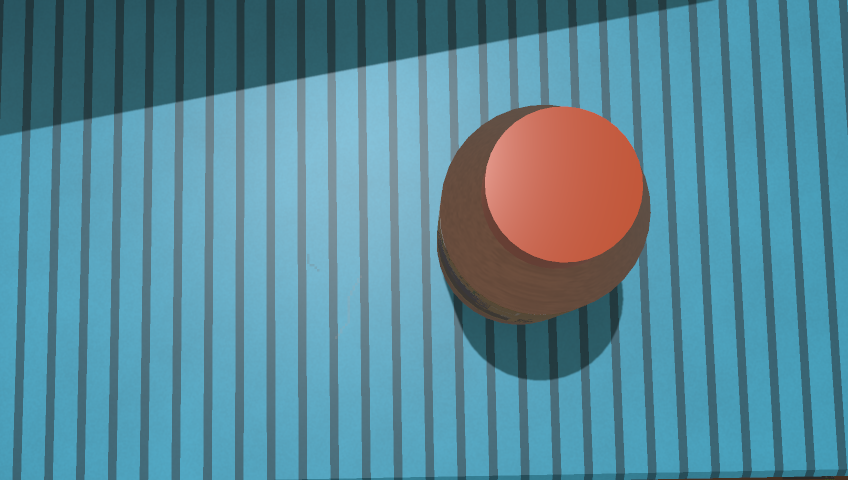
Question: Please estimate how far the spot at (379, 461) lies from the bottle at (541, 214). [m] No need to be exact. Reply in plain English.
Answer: Around 0.12 m, point to point.

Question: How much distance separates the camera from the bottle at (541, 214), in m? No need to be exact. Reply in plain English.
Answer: 0.20 m, roughly.

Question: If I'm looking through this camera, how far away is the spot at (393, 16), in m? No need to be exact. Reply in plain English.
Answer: 0.30 m from the camera.

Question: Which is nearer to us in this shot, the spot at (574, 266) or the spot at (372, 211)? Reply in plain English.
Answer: Looks like the spot at (574, 266).

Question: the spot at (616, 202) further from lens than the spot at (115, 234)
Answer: no

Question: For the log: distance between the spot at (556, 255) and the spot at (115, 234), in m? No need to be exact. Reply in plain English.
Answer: Straight line: 0.15 m.

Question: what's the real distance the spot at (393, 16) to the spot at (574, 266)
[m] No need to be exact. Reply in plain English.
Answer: They're about 0.12 m apart.

